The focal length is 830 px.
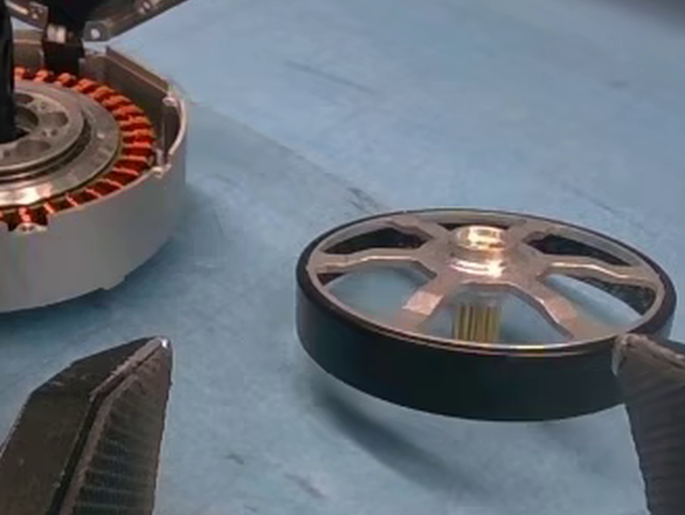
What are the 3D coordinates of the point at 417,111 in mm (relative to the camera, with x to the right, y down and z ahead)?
(28, -53, 308)

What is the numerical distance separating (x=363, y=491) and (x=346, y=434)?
0.049 ft

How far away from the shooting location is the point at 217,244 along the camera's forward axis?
22.8 cm

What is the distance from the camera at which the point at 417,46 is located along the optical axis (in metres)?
0.354

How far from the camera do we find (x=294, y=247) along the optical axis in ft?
0.766

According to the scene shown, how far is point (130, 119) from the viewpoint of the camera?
0.222 m

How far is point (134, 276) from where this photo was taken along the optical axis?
21.3cm

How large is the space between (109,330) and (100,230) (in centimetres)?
2.6

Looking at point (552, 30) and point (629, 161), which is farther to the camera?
point (552, 30)

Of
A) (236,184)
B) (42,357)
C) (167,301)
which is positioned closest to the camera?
(42,357)

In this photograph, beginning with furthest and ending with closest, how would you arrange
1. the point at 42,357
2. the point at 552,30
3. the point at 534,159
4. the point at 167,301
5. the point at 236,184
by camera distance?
the point at 552,30, the point at 534,159, the point at 236,184, the point at 167,301, the point at 42,357

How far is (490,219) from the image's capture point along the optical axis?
0.717ft

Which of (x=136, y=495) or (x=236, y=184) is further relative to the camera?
(x=236, y=184)

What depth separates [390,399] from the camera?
16.8 centimetres

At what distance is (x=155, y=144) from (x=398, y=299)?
0.076 metres

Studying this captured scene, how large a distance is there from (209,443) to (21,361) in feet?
0.159

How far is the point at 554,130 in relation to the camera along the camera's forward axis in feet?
1.031

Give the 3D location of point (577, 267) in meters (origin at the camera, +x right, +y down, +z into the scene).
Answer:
(0.057, 0.003, 0.201)

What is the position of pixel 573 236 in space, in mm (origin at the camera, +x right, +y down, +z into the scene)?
(59, -5, 215)

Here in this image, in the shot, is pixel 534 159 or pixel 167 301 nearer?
pixel 167 301

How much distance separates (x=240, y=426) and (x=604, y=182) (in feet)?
0.555

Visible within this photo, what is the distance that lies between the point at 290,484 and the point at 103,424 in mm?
100

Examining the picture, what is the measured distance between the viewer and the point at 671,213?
281mm
